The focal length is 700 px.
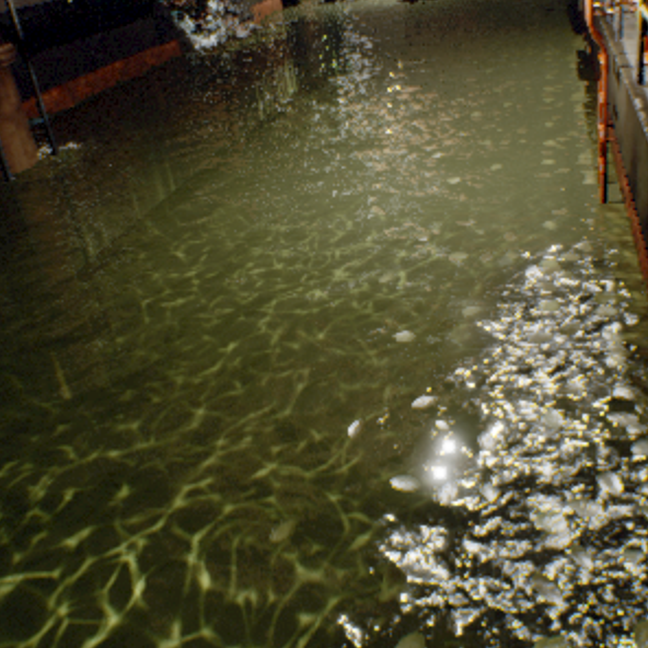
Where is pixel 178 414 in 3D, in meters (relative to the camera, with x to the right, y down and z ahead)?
(-2.34, 1.36, 11.44)

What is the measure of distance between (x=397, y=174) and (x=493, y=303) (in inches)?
329

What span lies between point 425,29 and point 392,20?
34.4ft

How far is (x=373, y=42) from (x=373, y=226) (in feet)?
61.4

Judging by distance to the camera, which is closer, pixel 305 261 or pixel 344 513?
pixel 344 513

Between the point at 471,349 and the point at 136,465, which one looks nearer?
the point at 136,465

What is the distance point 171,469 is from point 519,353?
5332 millimetres

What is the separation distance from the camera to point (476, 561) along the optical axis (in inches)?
311

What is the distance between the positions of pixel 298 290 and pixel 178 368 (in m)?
3.24

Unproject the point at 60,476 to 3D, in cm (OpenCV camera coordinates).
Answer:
(-379, 209, 1034)

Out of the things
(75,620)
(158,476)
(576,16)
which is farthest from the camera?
(576,16)

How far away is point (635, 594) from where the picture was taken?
20.2 feet

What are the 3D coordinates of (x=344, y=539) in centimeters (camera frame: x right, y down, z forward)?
(23, 245, 868)

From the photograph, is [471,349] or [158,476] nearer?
[158,476]

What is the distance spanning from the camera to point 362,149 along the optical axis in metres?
21.4

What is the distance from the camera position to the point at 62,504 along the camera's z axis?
32.3 ft

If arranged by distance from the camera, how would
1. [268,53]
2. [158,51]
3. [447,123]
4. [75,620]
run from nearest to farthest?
[75,620], [158,51], [447,123], [268,53]

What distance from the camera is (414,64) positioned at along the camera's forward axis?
72.7 ft

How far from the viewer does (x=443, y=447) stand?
31.4ft

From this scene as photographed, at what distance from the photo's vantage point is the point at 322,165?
20659 mm

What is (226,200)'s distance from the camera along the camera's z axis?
18091 mm

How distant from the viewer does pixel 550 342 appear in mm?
10528

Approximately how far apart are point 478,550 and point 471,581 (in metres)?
0.39
